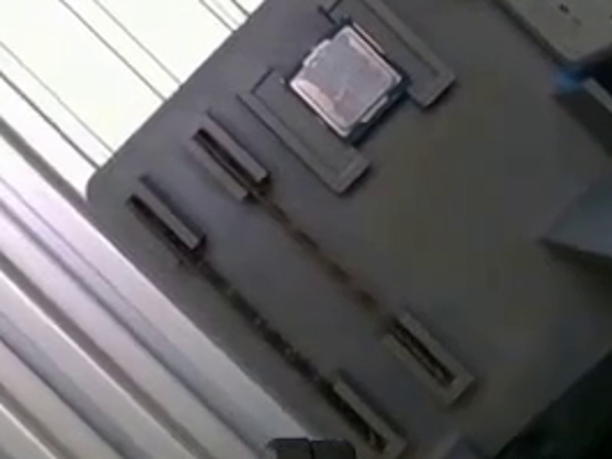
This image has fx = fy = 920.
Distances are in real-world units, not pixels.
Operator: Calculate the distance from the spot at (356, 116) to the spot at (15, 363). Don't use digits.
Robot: seventeen centimetres
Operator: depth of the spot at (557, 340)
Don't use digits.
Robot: thirty-seven centimetres
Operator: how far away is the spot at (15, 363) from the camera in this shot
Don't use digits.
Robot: thirty-seven centimetres
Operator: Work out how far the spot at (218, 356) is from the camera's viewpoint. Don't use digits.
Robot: thirty-seven centimetres
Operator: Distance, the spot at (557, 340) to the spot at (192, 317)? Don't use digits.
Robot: fifteen centimetres
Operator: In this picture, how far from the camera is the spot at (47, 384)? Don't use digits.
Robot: thirty-seven centimetres
